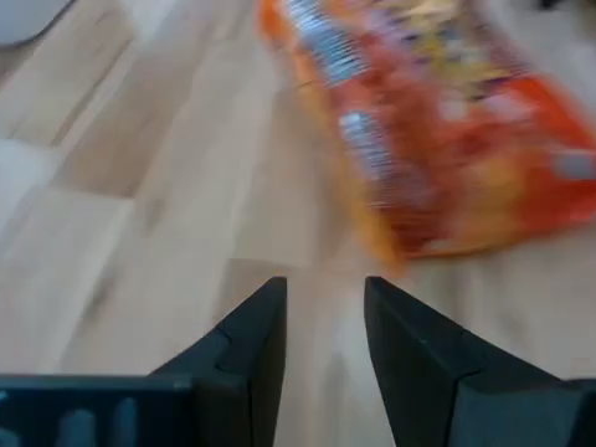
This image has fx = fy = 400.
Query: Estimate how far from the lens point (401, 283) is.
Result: about 146 mm
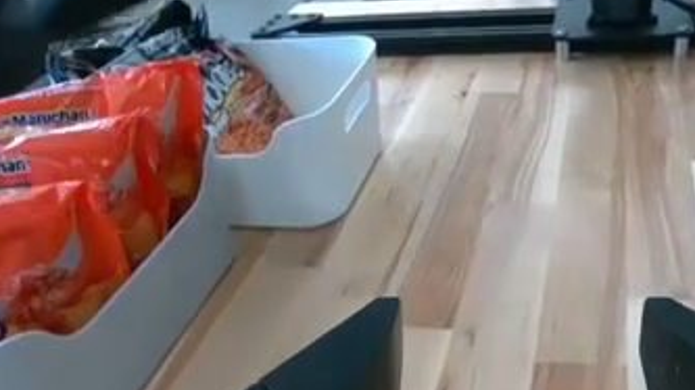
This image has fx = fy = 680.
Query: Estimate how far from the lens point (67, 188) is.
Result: about 329 mm
